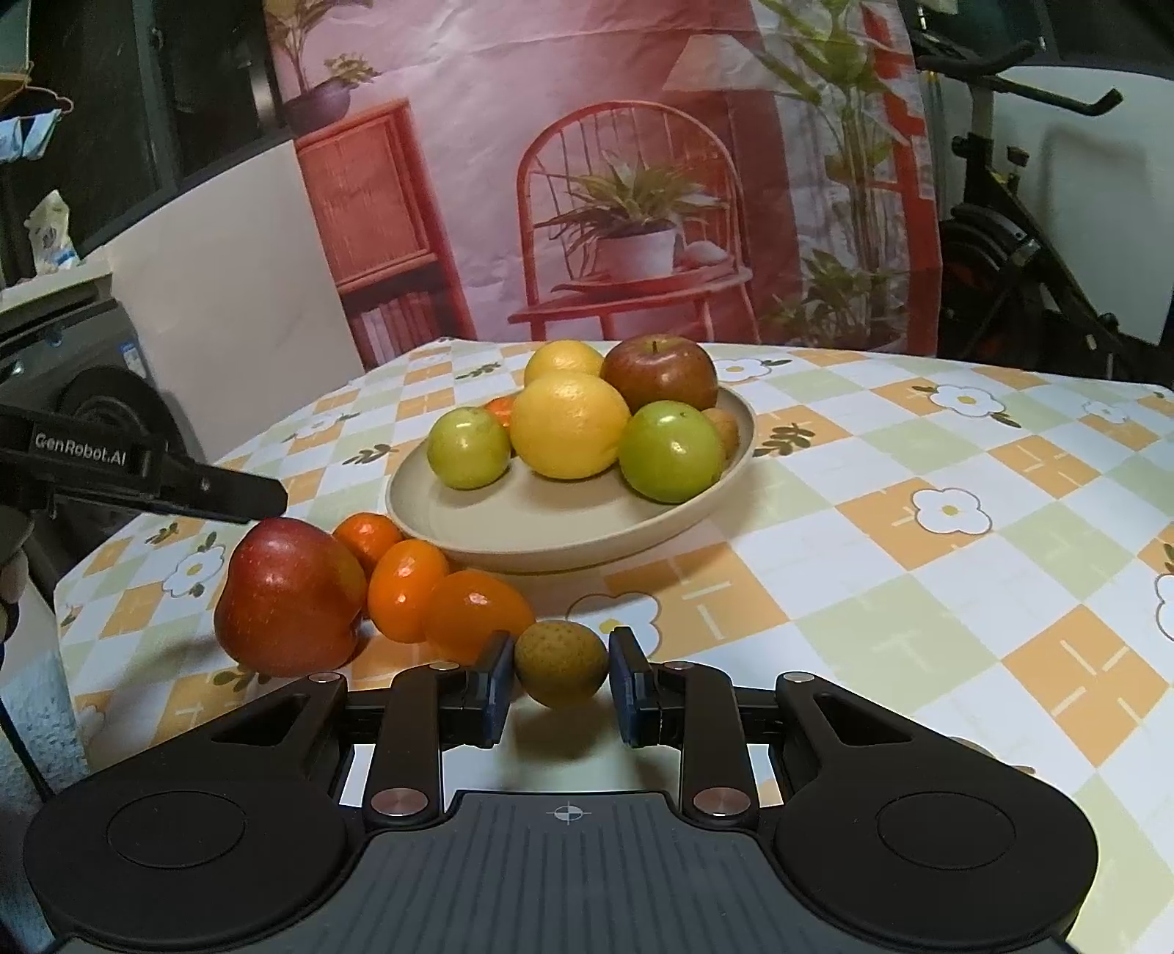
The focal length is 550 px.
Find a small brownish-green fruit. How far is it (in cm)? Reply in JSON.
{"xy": [560, 660], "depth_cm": 13.6}
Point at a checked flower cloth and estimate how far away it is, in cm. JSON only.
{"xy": [916, 587], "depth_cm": 17.3}
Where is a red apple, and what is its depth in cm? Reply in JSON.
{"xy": [660, 370], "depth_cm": 27.1}
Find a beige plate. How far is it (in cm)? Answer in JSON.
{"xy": [529, 529], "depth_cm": 26.2}
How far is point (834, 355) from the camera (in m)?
0.393
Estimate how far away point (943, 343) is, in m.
1.055
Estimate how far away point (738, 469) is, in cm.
22.2
